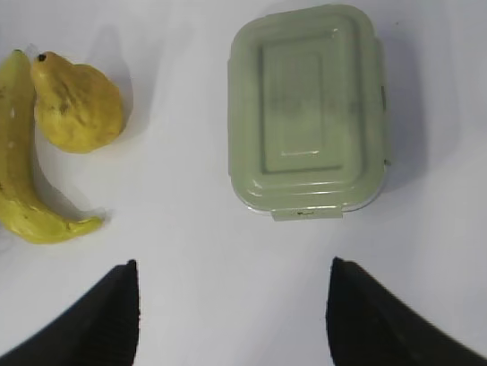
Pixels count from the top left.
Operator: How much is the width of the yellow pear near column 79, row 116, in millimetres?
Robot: I'd estimate 67 millimetres.
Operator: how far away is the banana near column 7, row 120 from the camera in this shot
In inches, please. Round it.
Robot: That's 16 inches.
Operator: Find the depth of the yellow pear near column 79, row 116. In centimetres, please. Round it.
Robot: Approximately 35 centimetres.
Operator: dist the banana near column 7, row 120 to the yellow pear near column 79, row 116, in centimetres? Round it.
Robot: About 9 centimetres apart.
